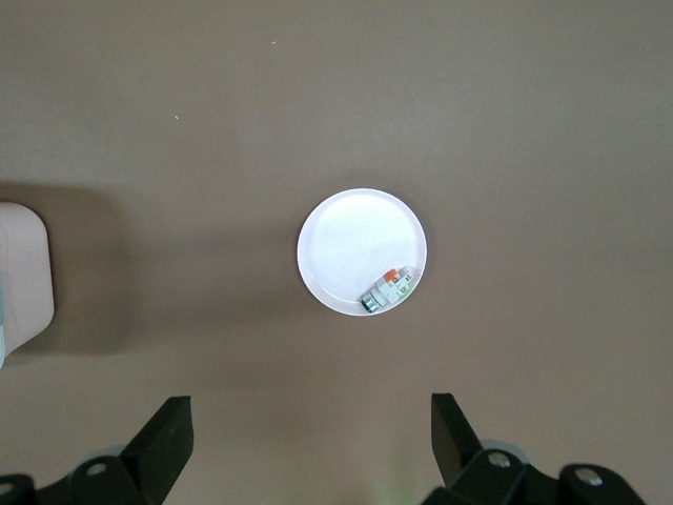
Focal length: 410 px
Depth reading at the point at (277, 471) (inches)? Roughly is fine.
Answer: 26
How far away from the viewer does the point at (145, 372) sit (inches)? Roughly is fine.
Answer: 25
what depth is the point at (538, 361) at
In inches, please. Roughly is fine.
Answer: 25
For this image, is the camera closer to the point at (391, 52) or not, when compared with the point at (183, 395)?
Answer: Yes
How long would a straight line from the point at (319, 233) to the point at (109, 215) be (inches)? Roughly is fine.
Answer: 12
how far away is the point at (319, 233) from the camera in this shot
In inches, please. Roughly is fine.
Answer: 23
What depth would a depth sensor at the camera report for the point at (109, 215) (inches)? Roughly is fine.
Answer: 23
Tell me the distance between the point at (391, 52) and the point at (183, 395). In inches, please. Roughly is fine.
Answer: 23
